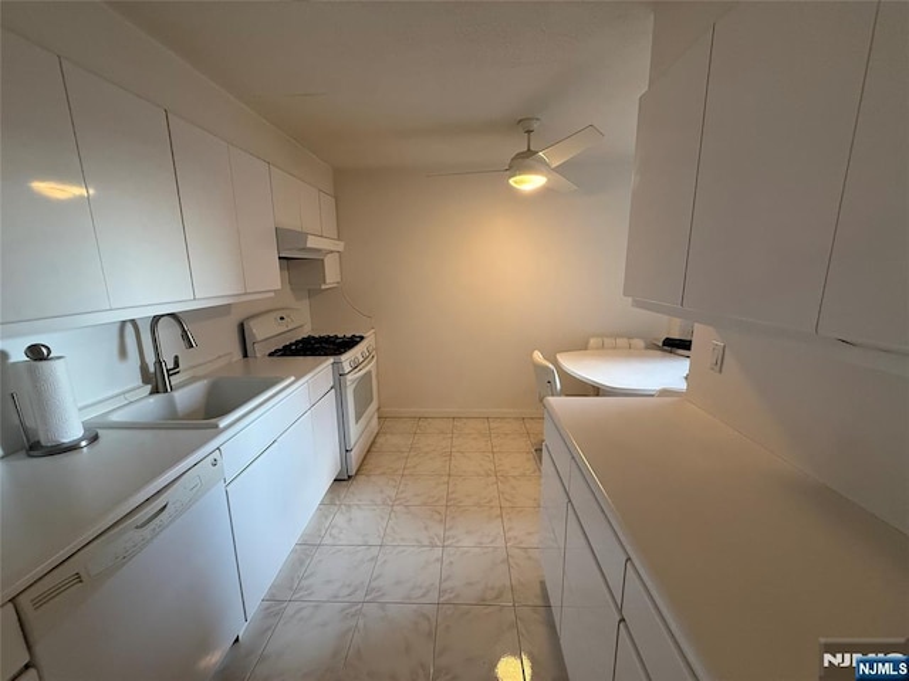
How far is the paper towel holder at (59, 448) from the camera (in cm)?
120.4
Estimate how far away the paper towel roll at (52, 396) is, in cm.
118.6
